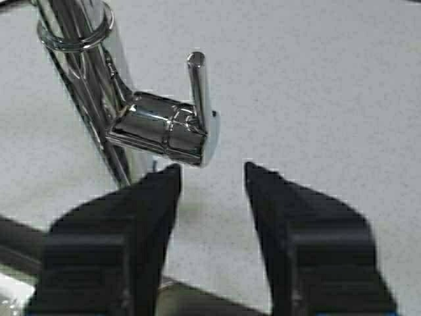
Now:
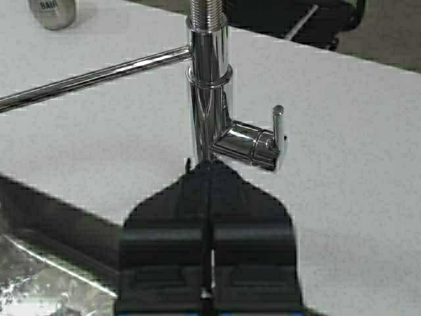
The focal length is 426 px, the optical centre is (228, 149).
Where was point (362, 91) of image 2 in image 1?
[325, 25]
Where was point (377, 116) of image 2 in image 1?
[345, 56]
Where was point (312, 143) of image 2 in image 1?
[266, 96]
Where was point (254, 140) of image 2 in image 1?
[168, 121]
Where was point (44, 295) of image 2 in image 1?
out of view
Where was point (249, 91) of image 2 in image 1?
[187, 33]
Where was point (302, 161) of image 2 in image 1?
[255, 120]
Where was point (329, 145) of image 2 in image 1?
[288, 97]
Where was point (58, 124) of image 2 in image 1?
out of view
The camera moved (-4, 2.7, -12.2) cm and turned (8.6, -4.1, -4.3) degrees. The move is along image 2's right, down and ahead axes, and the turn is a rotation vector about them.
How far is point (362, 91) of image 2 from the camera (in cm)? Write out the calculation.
In image 1: (325, 25)
Lens distortion: small
Without the rotation = (325, 25) rotated by (-8.6, 4.1, 4.3) degrees = (361, 99)
Shift in y = 99 - 91 = 8 px, too small to triangulate
Estimated depth ≈ 70.0 cm
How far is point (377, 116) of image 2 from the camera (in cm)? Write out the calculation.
In image 1: (345, 56)
Lens distortion: small
Without the rotation = (345, 56) rotated by (-8.6, 4.1, 4.3) degrees = (380, 130)
Shift in y = 130 - 116 = 14 px
Pixels from centre = 130 - 149 = -19 px
Depth = (focal length × move down - pixels from centre × move ahead) / shift = (426 × 2.7 - (-19) × (-12.2)) / 14 = (1150.2 - 231.8) / 14 = 918.4 / 14 = 65.6 cm
